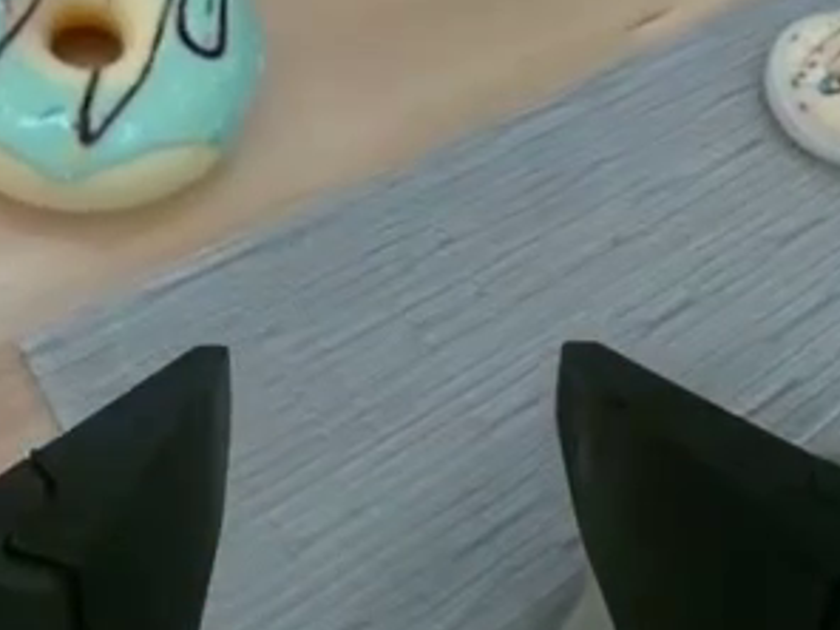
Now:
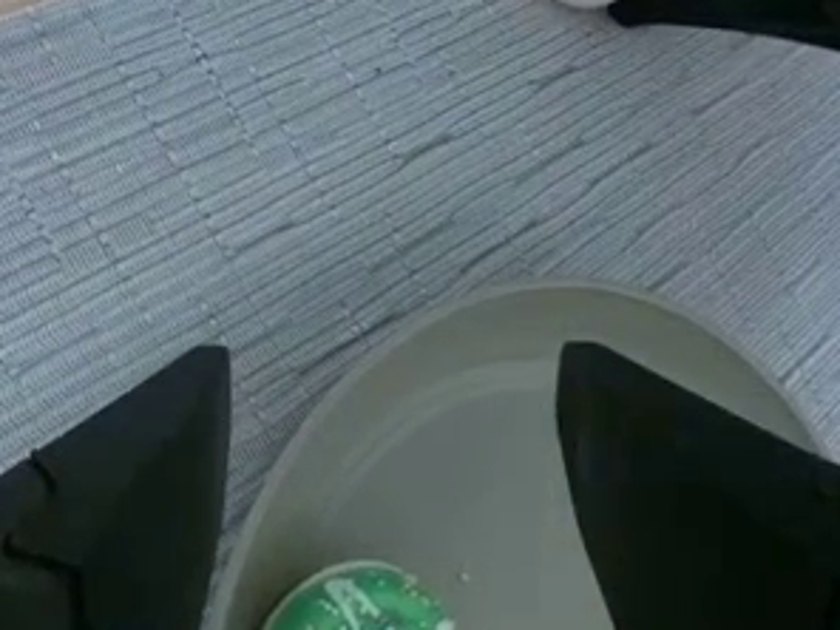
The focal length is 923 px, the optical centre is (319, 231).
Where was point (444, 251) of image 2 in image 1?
hidden
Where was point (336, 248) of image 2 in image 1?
hidden
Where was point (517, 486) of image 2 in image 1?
out of view
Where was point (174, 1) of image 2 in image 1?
[418, 191]
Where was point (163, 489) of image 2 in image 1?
on the gripper
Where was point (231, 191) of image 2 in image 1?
[483, 367]
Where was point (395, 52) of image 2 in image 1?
[631, 220]
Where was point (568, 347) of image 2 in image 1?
on the gripper
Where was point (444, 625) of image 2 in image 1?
out of view
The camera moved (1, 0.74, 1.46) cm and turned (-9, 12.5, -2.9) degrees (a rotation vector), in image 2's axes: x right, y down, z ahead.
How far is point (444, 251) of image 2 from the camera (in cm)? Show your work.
Match in image 1: hidden, so can't triangulate
Depth ≈ 24.3 cm
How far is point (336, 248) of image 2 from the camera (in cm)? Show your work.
Match in image 1: hidden, so can't triangulate
Depth ≈ 23.0 cm
